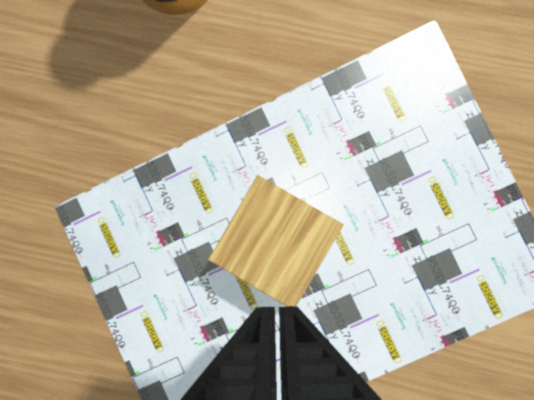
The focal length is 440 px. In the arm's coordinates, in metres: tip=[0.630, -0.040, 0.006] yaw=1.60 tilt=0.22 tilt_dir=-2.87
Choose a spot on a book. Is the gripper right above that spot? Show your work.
Book: at (355, 163)
Going straight down, the gripper lands at: (283, 298)
Error right in the image ≈ 0.035 m
Error up in the image ≈ 0.056 m
Image right, in the arm's axes = (cos(yaw), sin(yaw)) = (cos(1.60), sin(1.60)) = (-0.029, 1.000)
Image up, in the arm's axes = (-sin(yaw), cos(yaw)) = (-1.000, -0.029)
Move = error right × image right + error up × image up = 0.035 × (-0.029, 1.000) + 0.056 × (-1.000, -0.029) = (-0.057, 0.033) m
Target = tip + move = (0.630, -0.040) + (-0.057, 0.033) = (0.573, -0.007) m
Length of the move = √((-0.057)² + 0.033²) = 0.066 m
Lined up (within 0.02 m)? 0.066 ≥ 0.02, so no
